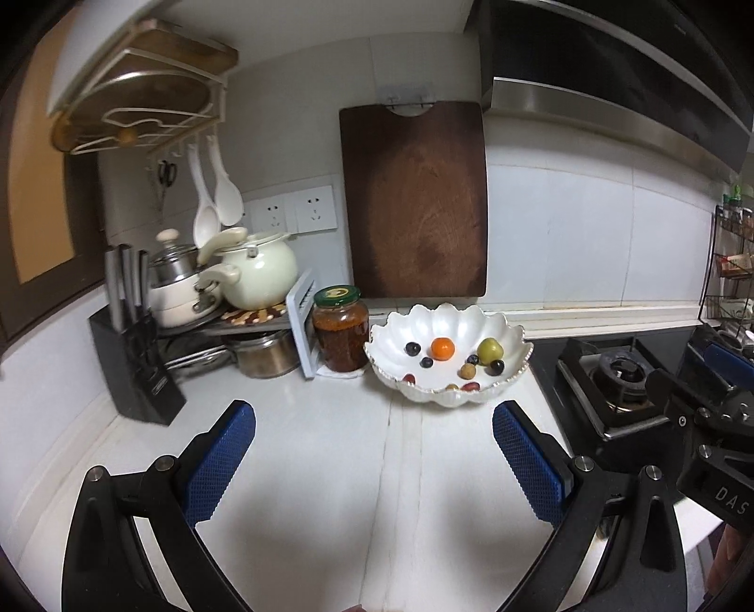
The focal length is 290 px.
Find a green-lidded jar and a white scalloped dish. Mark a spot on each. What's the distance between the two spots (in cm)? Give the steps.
Green-lidded jar: pixel (339, 315), depth: about 48.3 cm
White scalloped dish: pixel (470, 326), depth: about 57.1 cm
Offset in the image plane: about 25.7 cm
Depth offset = 57.1 - 48.3 = 8.8 cm
Straight-line distance = sqrt(offset in the image plane^2 + depth offset^2) = sqrt(25.7^2 + 8.8^2) = 27.2 cm
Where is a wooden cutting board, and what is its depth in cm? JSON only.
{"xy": [414, 175], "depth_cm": 47.6}
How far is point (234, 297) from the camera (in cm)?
47.7
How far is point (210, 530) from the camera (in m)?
0.24
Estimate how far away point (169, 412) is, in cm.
41.9
